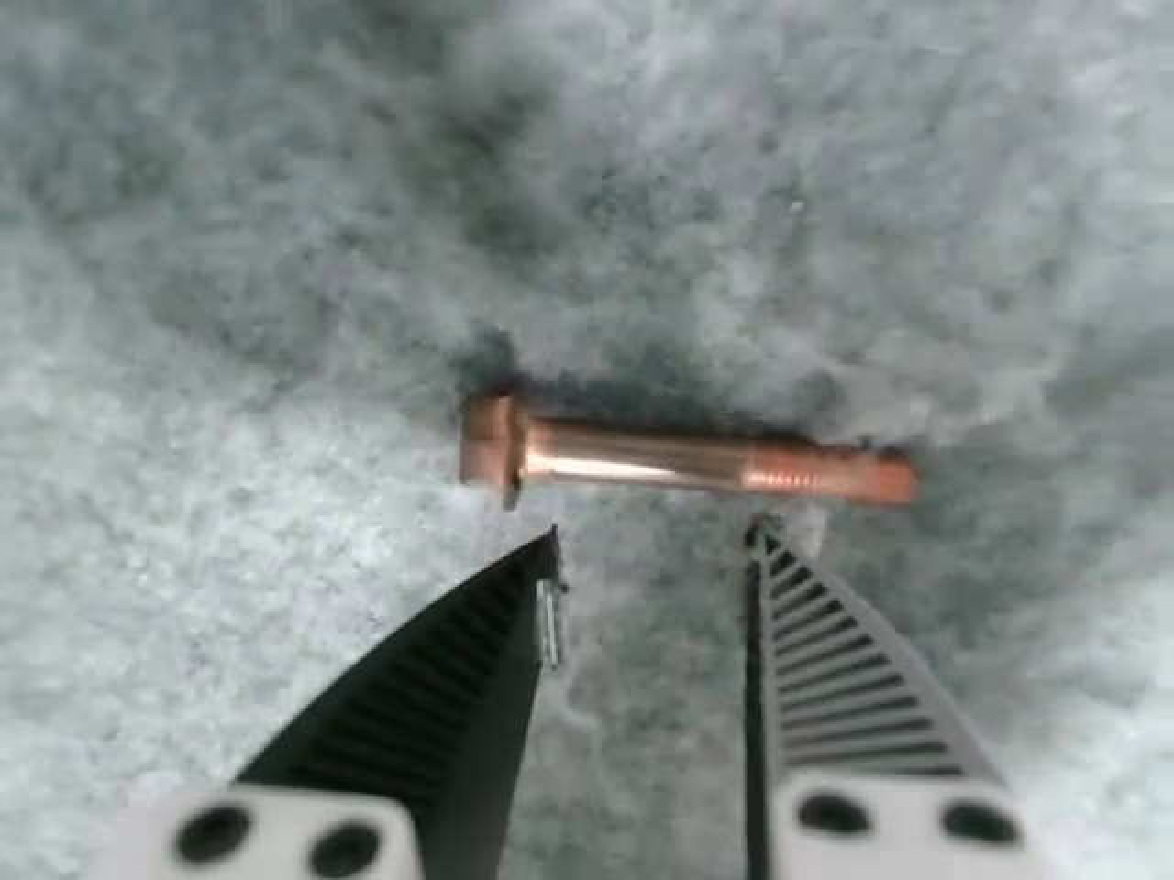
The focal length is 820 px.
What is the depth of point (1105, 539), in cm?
14.9
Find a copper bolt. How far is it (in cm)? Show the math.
Position in the image: (688, 461)
Edges: (461, 448), (868, 448)
Size in the image = 868 − 461 = 407 px
Physical size ≈ 6.8 cm
Distance = focal length × physical size / size in the image = 820 × 6.8 / 407 = 13.7 cm
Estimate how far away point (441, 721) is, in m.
0.095
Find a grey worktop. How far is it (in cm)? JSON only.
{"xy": [222, 275], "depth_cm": 12.5}
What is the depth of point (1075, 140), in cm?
12.4
